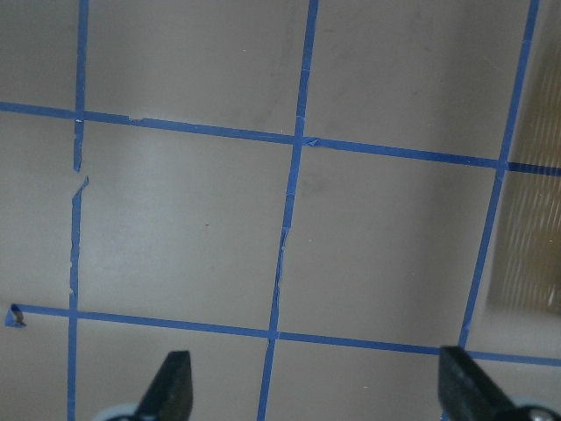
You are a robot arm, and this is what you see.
depth from camera for the point at column 89, row 385
(Unit: cm) Approximately 51.6 centimeters.
What's the length of the vector from the point at column 547, row 70 to the point at column 89, row 385? (Unit: cm) Approximately 66.1 centimeters.
Tell me if the point at column 422, row 36 is nearer to the camera than 80 centimeters. True or false? True.
